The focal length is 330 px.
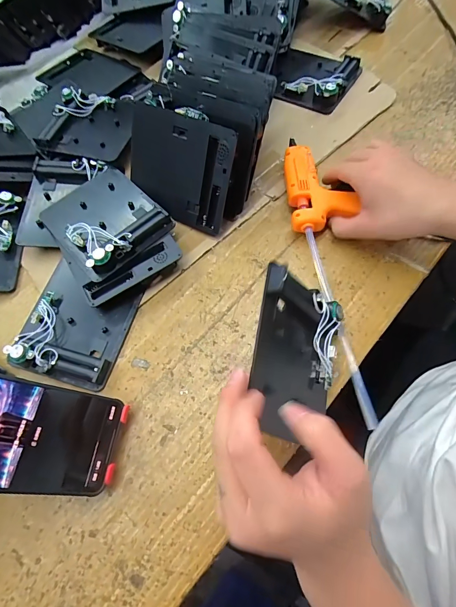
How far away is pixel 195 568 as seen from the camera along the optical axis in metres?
0.264

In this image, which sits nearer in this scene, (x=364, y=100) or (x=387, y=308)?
(x=387, y=308)

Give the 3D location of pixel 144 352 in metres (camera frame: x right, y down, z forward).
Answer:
(-0.086, 0.051, 0.340)

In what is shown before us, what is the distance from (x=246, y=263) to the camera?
0.375 m

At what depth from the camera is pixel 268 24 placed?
0.394m

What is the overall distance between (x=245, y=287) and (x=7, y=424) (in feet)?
0.794

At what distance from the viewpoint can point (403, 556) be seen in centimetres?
31.1

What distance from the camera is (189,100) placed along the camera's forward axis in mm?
350

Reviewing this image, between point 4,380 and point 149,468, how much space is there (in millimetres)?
141

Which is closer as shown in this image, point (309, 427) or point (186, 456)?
point (309, 427)

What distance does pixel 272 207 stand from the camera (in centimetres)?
40.5

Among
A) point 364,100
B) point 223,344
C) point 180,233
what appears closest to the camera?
point 223,344

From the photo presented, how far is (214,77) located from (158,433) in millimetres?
387

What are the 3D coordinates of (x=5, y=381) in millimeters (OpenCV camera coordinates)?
(-168, 59, 250)

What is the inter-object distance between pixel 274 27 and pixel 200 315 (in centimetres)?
35.5

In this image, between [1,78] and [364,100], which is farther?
[1,78]

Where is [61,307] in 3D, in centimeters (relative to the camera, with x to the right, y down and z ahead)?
(-18.5, 0.4, 36.7)

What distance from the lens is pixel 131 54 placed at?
549mm

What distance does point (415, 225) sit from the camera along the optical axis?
12.06 inches

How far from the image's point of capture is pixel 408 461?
0.350 meters

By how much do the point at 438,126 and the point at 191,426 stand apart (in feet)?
1.619

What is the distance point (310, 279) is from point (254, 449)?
0.230m

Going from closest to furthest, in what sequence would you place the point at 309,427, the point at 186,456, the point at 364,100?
the point at 309,427
the point at 186,456
the point at 364,100
